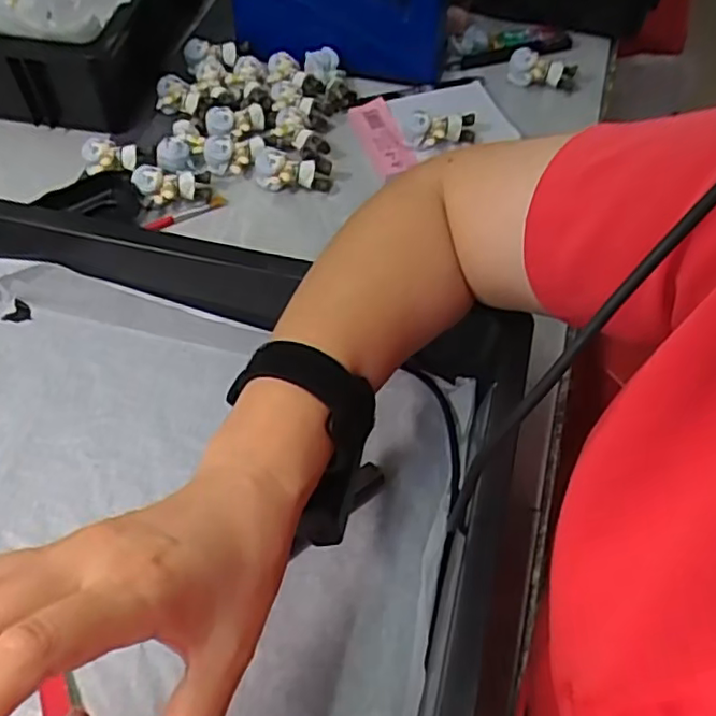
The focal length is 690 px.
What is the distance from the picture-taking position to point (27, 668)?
183 millimetres

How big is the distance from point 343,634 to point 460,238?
22.0cm

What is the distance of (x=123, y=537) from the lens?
0.233 meters

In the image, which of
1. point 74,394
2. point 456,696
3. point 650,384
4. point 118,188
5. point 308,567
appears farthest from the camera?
point 118,188

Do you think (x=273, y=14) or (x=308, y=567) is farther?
(x=273, y=14)

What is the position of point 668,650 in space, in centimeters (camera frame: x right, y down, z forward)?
(10.6, 10.1, 23.7)

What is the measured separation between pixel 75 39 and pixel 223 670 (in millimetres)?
462

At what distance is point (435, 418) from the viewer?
450 millimetres

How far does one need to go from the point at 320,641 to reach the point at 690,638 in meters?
0.200

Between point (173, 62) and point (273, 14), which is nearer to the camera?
point (273, 14)

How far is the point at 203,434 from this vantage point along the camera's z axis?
445 mm

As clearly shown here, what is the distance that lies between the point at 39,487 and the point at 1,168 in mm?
293

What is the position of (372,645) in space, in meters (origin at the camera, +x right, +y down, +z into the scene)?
(0.008, 0.154, 0.371)

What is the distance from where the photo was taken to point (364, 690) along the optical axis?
357 mm

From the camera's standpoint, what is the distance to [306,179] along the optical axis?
1.796 feet

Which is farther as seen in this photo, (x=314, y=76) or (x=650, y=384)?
(x=314, y=76)

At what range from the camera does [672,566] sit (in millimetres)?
240

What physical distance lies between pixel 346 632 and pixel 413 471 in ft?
0.341

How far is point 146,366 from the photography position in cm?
47.5

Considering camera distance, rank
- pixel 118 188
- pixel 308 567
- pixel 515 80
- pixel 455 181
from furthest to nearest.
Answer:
pixel 515 80, pixel 118 188, pixel 308 567, pixel 455 181

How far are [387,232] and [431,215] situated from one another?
0.025 meters

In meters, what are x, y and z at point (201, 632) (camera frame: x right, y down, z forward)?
(-0.053, 0.093, 0.234)

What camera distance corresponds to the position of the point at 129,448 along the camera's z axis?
0.440m
